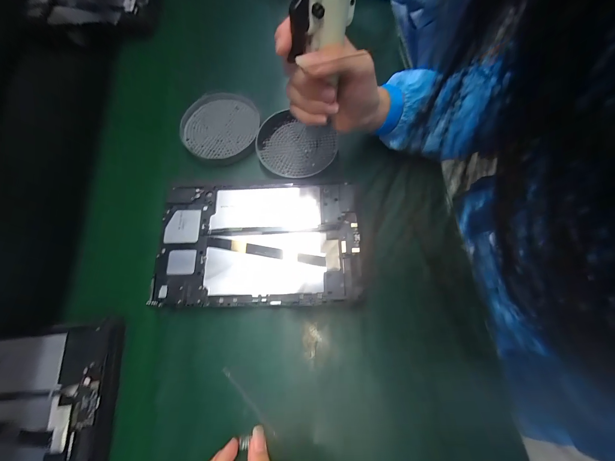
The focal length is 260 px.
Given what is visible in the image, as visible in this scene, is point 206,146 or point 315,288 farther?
point 206,146

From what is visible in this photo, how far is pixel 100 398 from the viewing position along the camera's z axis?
270 millimetres

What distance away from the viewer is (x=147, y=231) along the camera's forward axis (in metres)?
0.371

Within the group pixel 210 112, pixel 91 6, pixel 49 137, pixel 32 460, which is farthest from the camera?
pixel 91 6

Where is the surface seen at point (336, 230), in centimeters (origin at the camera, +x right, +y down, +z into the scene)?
(3.4, 0.0, 31.0)

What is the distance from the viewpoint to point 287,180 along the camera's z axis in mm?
336

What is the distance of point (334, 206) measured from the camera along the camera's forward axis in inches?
12.50

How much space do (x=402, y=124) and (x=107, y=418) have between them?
45.8 cm

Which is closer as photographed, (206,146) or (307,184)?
(307,184)

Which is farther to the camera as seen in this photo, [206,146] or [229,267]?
[206,146]

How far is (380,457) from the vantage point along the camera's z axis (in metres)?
0.276

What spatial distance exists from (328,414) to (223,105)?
0.437 m

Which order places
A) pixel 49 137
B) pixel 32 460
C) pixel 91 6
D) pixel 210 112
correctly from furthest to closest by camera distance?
pixel 91 6
pixel 49 137
pixel 210 112
pixel 32 460

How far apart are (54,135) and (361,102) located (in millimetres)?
571

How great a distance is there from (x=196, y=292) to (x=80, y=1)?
2.305 feet

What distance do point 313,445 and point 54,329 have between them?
0.318 metres

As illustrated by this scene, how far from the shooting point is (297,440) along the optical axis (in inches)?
10.78

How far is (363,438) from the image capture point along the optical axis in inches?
11.30

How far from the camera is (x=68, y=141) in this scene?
19.34 inches

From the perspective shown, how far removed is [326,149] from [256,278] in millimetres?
199

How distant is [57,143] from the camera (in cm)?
48.0

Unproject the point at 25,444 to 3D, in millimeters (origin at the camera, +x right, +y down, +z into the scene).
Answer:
(-281, 213, 257)

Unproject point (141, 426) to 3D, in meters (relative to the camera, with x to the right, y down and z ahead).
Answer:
(-0.195, 0.229, 0.303)
